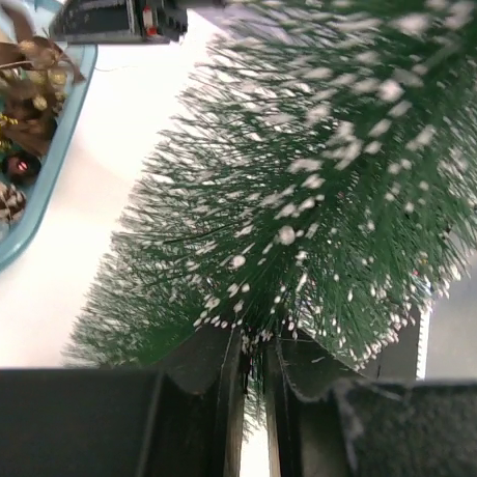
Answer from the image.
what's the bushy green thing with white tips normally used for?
holiday decoration
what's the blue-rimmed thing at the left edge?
a tray or basket
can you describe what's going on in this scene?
a dark gripper is at the bottom of the view, right up against a bushy green artificial branch with white tips. behind it is a white surface, and on the left there's a blue-rimmed container holding brown and gold decorations. part of a black object pokes in at the top.
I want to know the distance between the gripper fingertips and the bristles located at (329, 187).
5.9cm
